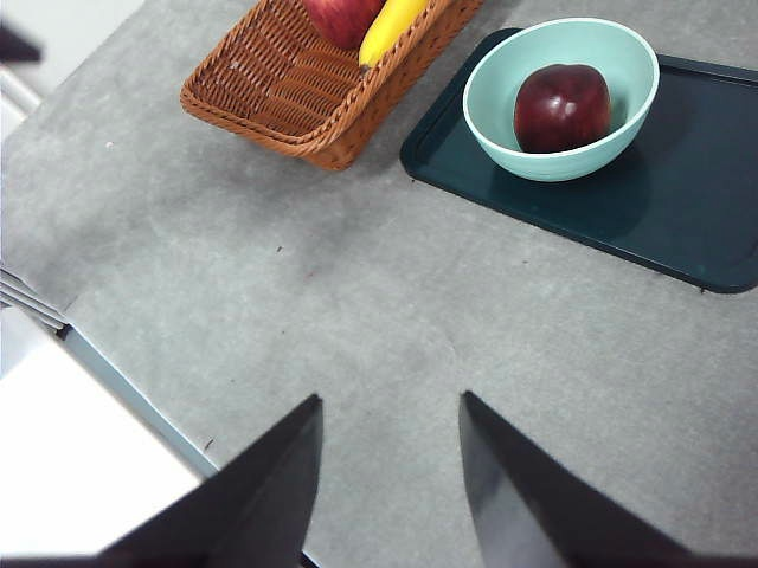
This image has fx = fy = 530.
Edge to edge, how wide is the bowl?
My estimate is 4.7 inches.
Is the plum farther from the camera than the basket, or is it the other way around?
The basket, it's more distant.
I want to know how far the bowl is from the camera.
About 15.2 inches from the camera.
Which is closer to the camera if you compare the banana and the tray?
The closer one is the tray.
